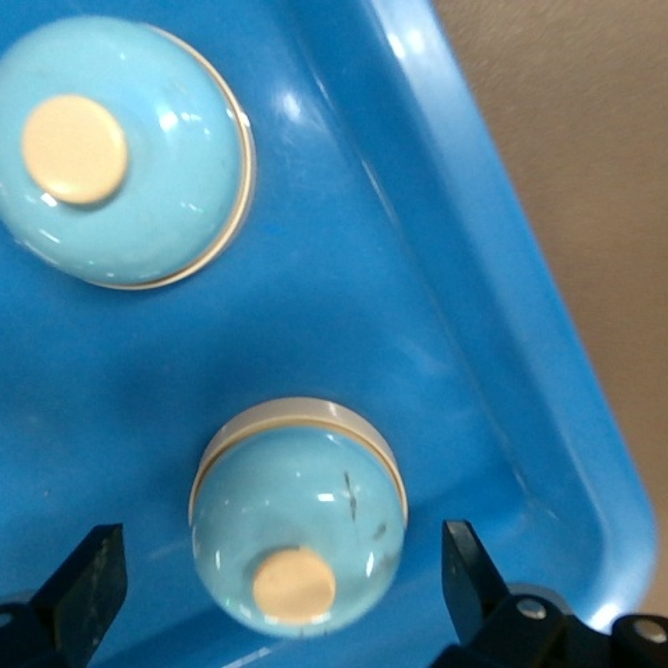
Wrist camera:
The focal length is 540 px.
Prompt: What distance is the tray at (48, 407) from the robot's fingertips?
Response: about 81 millimetres

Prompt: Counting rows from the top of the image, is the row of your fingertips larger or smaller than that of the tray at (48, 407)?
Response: larger

